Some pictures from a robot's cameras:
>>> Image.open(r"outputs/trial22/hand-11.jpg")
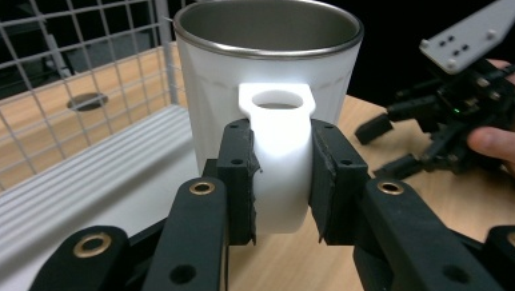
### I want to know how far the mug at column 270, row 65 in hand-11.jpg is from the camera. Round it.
10 centimetres.

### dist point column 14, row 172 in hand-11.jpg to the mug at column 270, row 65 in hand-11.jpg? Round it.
29 centimetres.

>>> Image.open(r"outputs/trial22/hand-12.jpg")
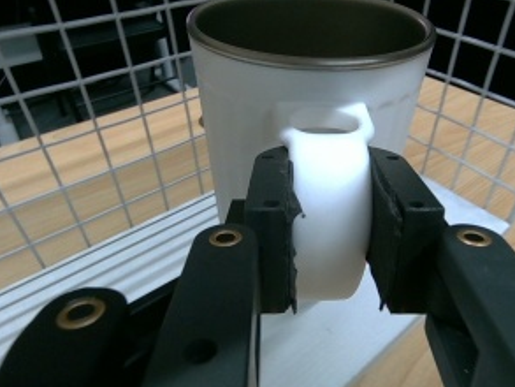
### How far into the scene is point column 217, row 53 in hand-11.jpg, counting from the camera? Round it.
10 centimetres.

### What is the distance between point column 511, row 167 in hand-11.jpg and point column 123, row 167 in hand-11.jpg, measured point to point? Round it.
35 centimetres.

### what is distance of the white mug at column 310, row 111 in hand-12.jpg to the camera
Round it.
10 centimetres.

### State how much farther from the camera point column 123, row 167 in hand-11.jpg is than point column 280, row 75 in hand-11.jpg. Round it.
16 centimetres.

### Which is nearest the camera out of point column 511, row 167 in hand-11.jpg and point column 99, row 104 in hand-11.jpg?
Point column 511, row 167 in hand-11.jpg.

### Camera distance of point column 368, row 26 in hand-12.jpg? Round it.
16 centimetres.

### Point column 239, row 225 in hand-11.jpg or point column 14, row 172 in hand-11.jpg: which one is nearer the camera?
Point column 239, row 225 in hand-11.jpg.

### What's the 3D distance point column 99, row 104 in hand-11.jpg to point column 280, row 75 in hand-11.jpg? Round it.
35 centimetres.

